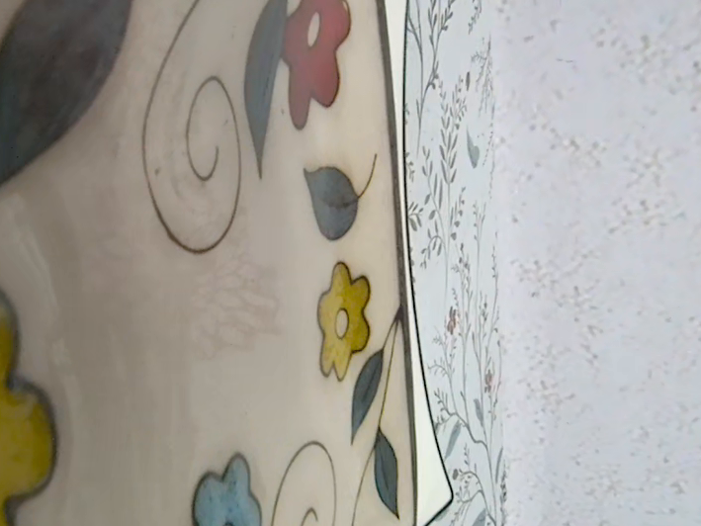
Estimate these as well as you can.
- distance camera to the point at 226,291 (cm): 15
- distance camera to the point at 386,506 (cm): 24
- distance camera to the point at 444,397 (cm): 40
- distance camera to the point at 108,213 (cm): 12
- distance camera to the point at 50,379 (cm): 11
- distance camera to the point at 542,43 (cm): 46
